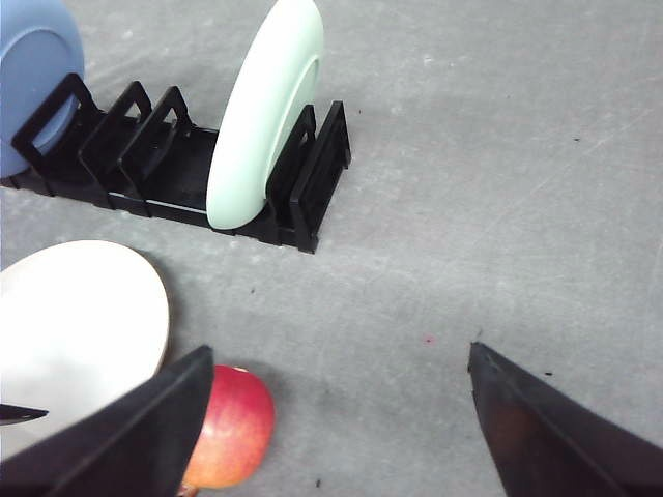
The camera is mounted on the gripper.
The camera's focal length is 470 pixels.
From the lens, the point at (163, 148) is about 49 cm away.
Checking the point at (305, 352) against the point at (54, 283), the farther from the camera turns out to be the point at (54, 283).
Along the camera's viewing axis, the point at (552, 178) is 45 cm out.
